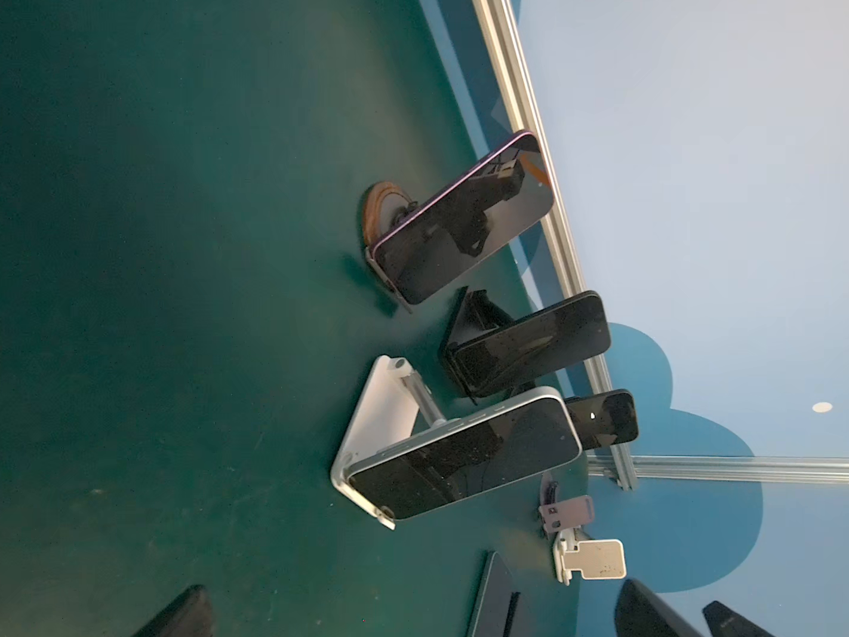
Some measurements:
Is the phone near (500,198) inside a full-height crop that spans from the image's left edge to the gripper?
No
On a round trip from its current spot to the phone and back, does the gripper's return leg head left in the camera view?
Yes
